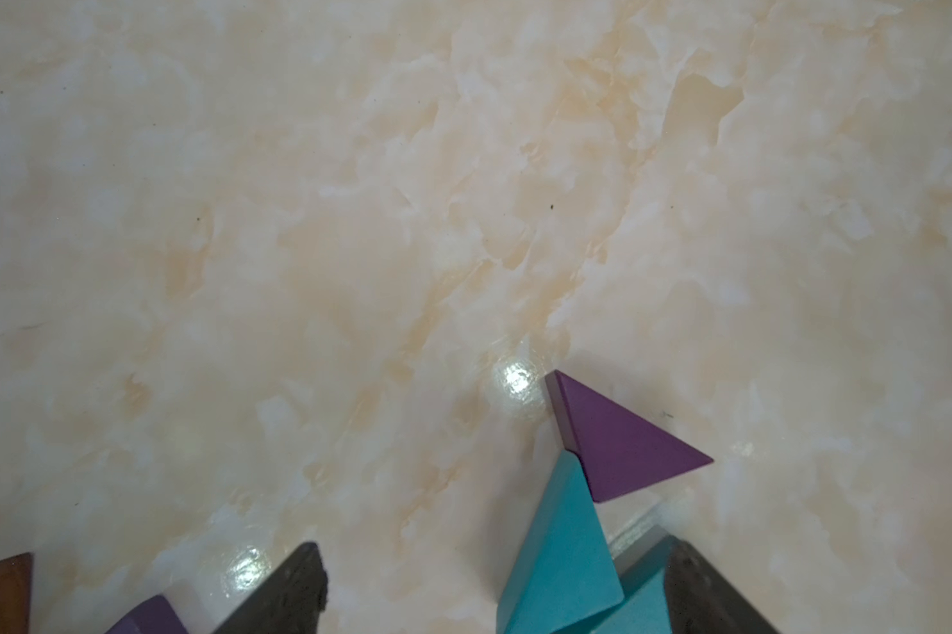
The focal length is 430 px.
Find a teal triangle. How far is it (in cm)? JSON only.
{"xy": [561, 586], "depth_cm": 13.0}
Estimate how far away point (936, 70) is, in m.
0.197
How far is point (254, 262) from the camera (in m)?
0.176
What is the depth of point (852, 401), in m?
0.171
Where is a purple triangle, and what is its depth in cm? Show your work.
Position in the image: (633, 456)
Edges: (589, 489), (632, 413)
Size in the image = sqrt((632 - 589)^2 + (489 - 413)^2) = 87 px
Actual size ≈ 2.7 cm
Distance = focal length * actual size / size in the image = 430 * 2.7 / 87 = 13.3 cm
